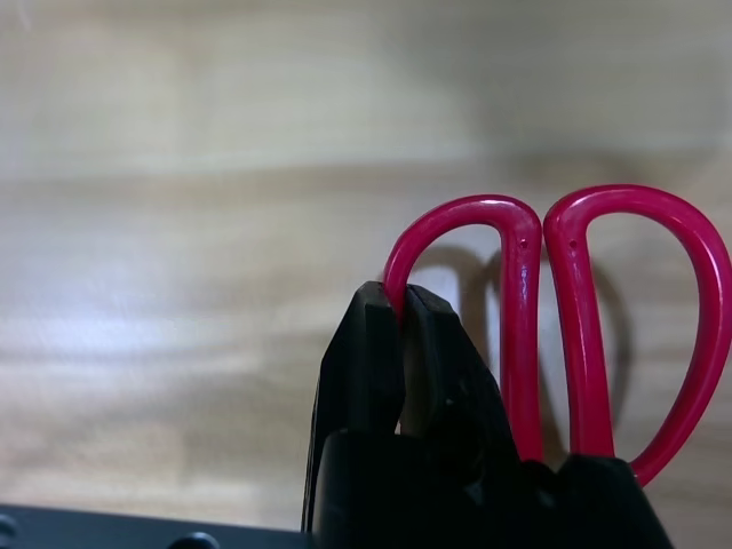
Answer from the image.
[INFO] the surface at column 149, row 152 camera distance: 17 centimetres
[INFO] Distance (the surface at column 76, row 162, the surface at column 275, row 255): 9 centimetres
[INFO] the surface at column 192, row 271 camera depth: 16 centimetres
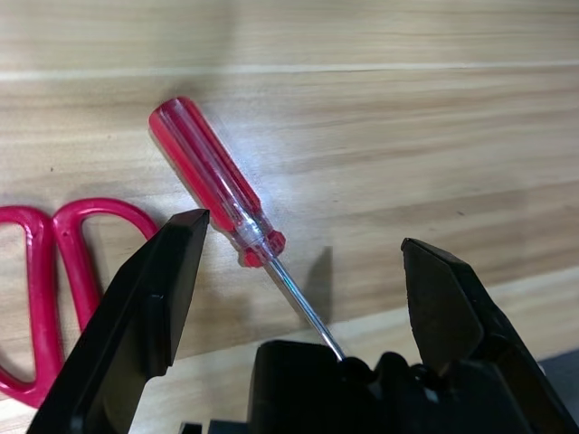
[INFO] the surface at column 132, row 128 camera distance: 16 centimetres
[INFO] Distance (the surface at column 468, row 15, the surface at column 230, row 326): 21 centimetres
[INFO] the surface at column 307, row 115 camera depth: 18 centimetres
